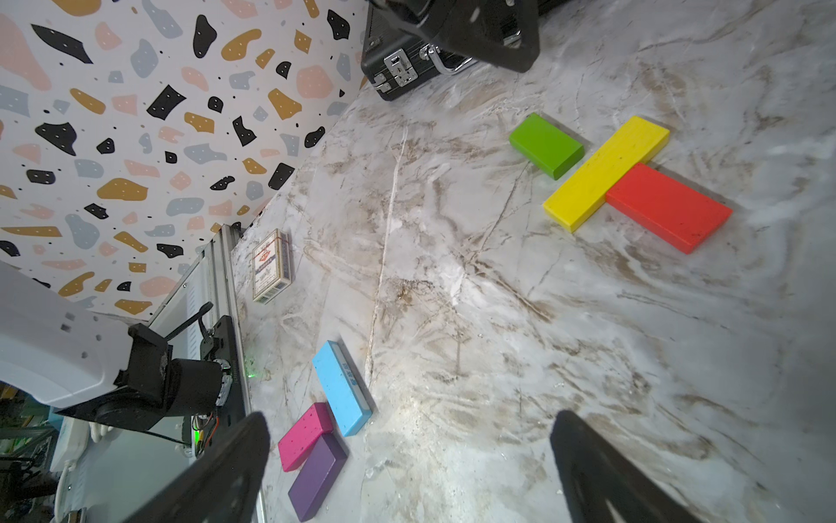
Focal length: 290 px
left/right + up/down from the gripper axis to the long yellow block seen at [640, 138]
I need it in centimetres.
16.5 cm to the right and 6.6 cm up
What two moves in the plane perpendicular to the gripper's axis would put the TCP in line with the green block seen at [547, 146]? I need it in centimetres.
11.4 cm to the right and 5.7 cm up
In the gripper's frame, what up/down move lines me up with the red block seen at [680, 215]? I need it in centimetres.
2.8 cm up
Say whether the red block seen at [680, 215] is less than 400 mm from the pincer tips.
yes
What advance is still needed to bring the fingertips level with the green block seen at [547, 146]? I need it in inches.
8.0 in
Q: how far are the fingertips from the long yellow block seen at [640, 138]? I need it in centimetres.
24.4 cm
